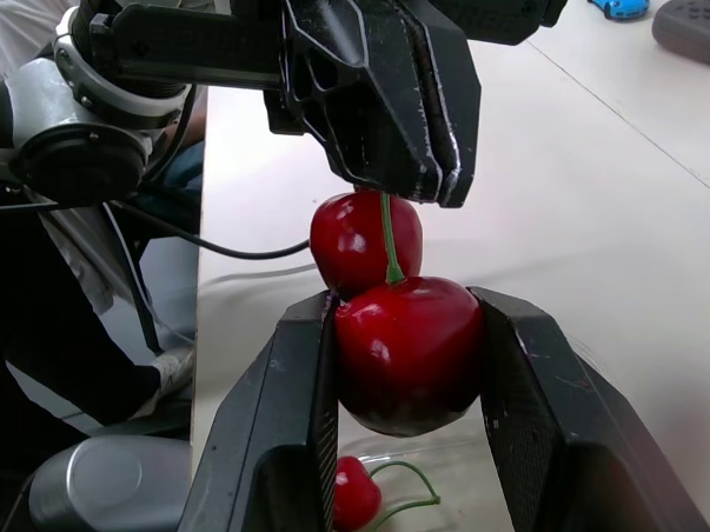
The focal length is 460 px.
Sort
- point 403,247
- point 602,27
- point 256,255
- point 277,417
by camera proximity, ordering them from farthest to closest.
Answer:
point 602,27 → point 256,255 → point 403,247 → point 277,417

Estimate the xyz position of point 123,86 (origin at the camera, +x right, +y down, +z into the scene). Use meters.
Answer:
(-0.116, -0.090, 0.233)

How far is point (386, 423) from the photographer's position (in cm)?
8.1

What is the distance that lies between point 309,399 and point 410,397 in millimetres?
21

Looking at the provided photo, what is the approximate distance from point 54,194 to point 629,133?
0.419m

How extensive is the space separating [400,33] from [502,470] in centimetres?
7.3

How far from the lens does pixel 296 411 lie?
0.202ft

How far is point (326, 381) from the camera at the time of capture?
7.0 centimetres

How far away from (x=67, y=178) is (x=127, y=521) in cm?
24.5

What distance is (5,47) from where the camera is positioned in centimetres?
75.5

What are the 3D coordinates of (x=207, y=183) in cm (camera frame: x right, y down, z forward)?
(-14.4, -8.1, 45.5)

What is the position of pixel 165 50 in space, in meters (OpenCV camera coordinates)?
(-0.052, -0.059, 0.128)

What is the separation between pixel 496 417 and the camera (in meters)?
0.078

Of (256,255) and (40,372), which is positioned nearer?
(256,255)

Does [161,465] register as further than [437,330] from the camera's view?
Yes

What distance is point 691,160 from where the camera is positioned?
1.121 feet

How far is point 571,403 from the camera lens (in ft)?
0.196

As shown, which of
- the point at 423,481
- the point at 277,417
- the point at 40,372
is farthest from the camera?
the point at 40,372

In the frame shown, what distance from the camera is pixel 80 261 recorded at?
0.969m

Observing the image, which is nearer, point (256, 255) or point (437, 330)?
point (437, 330)

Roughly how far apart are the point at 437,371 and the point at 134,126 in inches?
9.35

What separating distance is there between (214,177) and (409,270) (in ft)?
1.318

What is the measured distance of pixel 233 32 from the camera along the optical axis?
0.400ft
